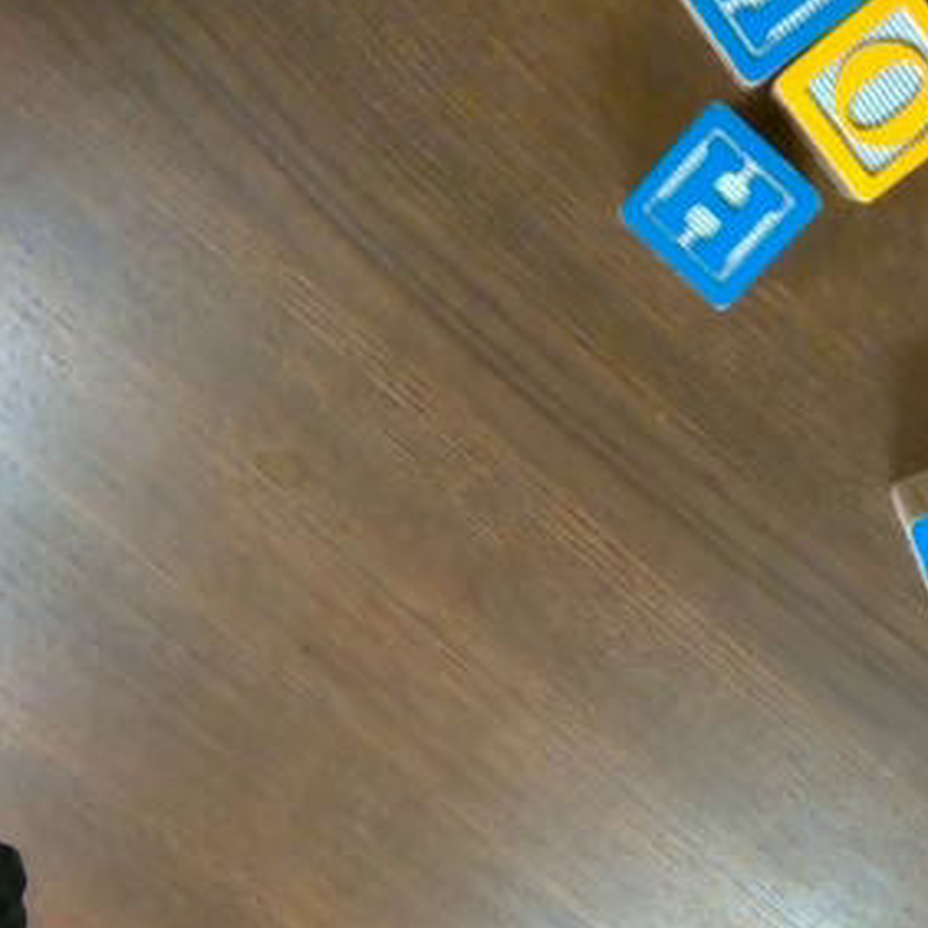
How wide do my fingers need to spread to hold the blue-faced wooden letter cube at (719, 208)?
A) 25 cm B) 3 cm C) 6 cm D) 12 cm
Answer:
B
Quick check: how far is the yellow cube at (886, 93) from the blue-faced wooden letter cube at (719, 208)?
A) 2 cm B) 4 cm
Answer:
B
How far off is the blue-faced wooden letter cube at (719, 208) from whoever took this picture?
A) 22 cm B) 31 cm
Answer:
A
